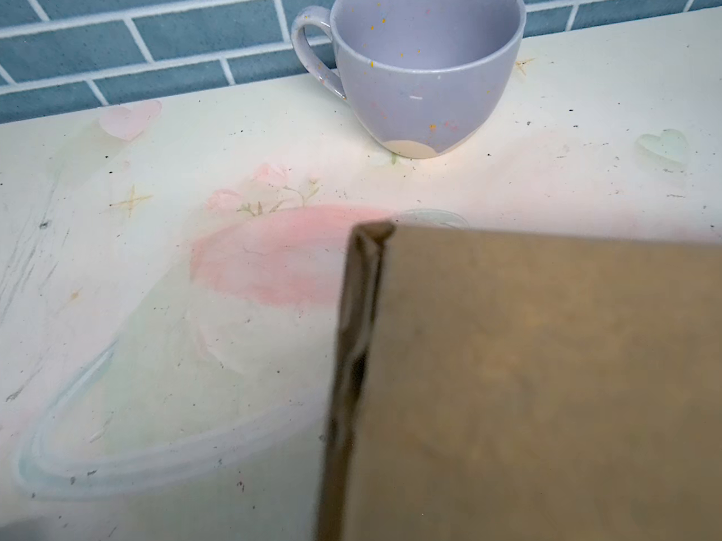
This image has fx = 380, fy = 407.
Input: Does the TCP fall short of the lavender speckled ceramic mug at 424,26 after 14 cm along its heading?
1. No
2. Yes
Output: 2. Yes
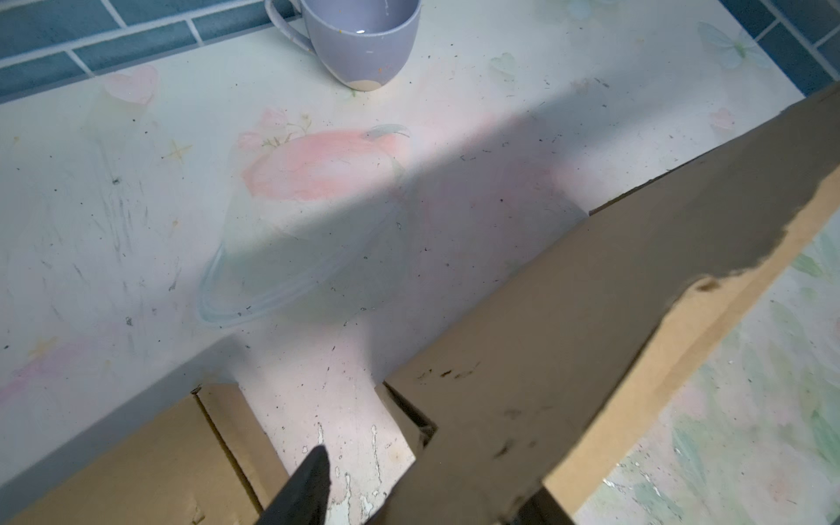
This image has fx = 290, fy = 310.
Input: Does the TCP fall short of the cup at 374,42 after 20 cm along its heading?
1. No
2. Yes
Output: 2. Yes
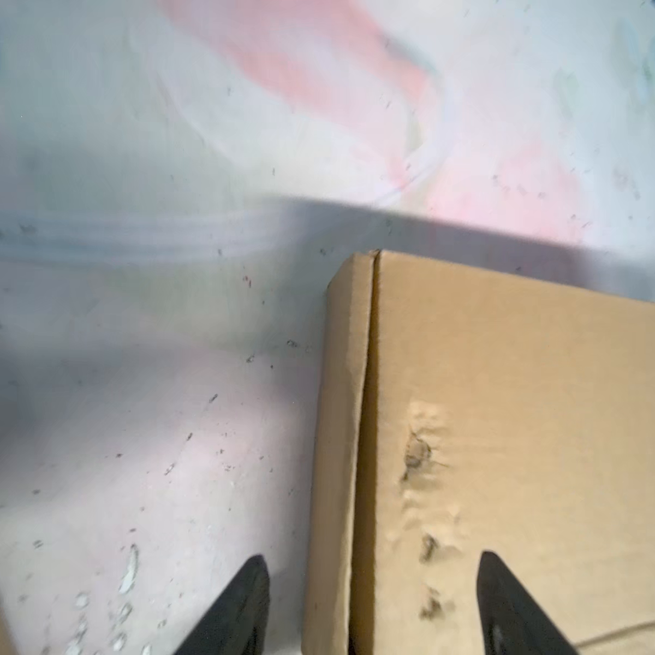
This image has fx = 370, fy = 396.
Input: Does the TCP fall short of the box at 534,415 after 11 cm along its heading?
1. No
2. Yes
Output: 1. No
